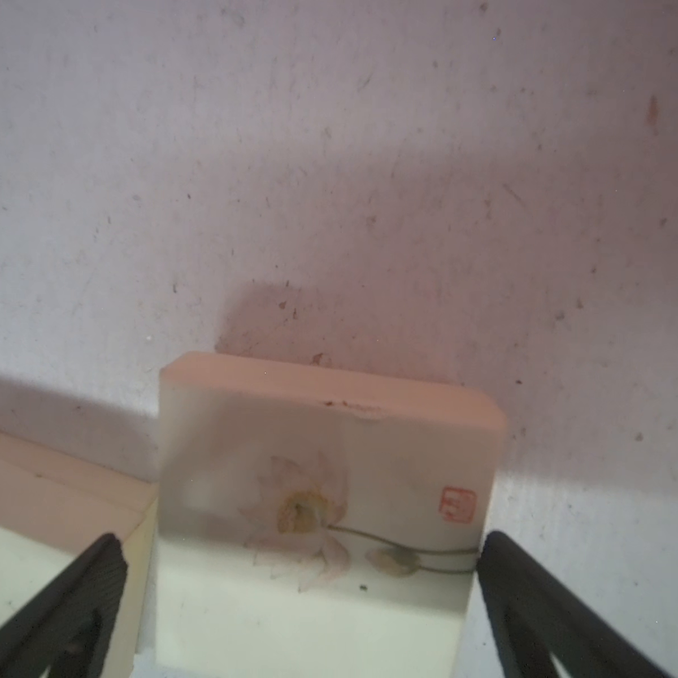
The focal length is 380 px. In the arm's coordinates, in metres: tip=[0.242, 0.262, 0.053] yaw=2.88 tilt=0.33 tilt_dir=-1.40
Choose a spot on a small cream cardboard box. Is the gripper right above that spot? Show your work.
Small cream cardboard box: at (301, 554)
Spot straight below the gripper: (306, 549)
Gap right in the picture ≈ -0.001 m
Gap up in the picture ≈ -0.002 m
Picture right, in the arm's axes = (cos(yaw), sin(yaw)) = (cos(2.88), sin(2.88)) = (-0.966, 0.259)
Picture up, in the arm's axes = (-sin(yaw), cos(yaw)) = (-0.259, -0.966)
Move = gap right × picture right + gap up × picture up = -0.001 × (-0.966, 0.259) + (-0.002) × (-0.259, -0.966) = (0.001, 0.002) m
Goal = tip + move = (0.242, 0.262) + (0.001, 0.002) = (0.243, 0.264) m
Distance to move = √(0.001² + 0.002²) = 0.002 m
Lined up (within 0.02 m)? 0.002 < 0.02, so yes
